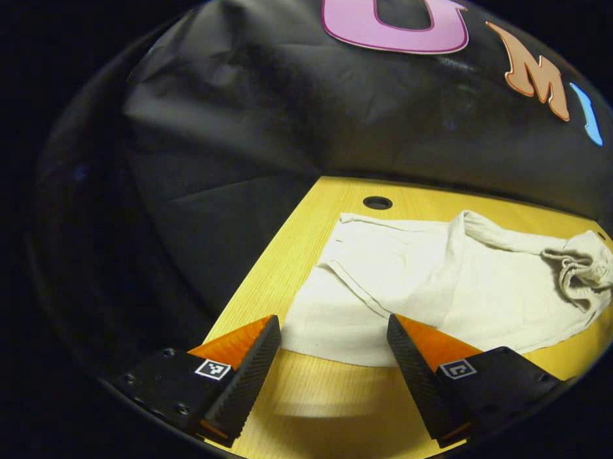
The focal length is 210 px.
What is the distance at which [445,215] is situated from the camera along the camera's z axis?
26.7 cm

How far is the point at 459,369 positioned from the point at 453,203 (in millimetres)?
351

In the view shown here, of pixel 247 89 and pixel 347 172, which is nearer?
pixel 247 89

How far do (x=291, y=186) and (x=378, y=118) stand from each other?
24.1cm

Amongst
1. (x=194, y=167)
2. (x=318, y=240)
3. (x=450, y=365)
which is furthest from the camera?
(x=194, y=167)

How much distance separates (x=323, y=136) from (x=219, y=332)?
396mm

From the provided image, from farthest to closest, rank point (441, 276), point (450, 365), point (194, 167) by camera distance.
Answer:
1. point (194, 167)
2. point (441, 276)
3. point (450, 365)

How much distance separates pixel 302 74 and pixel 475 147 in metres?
0.37

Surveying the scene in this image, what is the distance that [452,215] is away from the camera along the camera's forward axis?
267mm

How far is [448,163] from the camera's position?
0.33m

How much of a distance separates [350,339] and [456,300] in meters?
0.10

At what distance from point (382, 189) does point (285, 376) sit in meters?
0.36

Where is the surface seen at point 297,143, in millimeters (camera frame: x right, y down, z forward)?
(-23, -199, 396)

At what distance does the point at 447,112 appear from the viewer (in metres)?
0.26

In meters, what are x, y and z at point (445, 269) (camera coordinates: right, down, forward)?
(0.132, 0.045, 0.166)

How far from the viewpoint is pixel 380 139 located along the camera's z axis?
347 millimetres

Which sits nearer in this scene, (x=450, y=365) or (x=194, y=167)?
(x=450, y=365)

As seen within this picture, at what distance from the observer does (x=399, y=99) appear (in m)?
0.28

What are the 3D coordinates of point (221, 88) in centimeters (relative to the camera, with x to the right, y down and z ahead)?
(-16.9, -29.2, 27.9)

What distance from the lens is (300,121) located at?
0.36 metres

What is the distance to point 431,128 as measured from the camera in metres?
0.29

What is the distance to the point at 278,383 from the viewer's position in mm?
104

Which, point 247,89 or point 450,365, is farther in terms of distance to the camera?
point 247,89
